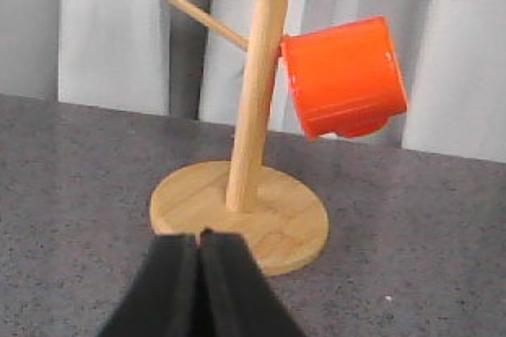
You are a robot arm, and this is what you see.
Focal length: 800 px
Consider two statements: the orange mug is to the right of the wooden mug tree, and the orange mug is to the left of the wooden mug tree. Which statement fails, the first claim or the second claim?
Answer:
the second claim
If the picture were mirrored horizontally, on which side of the wooden mug tree would the orange mug show up, left or right?
Answer:
left
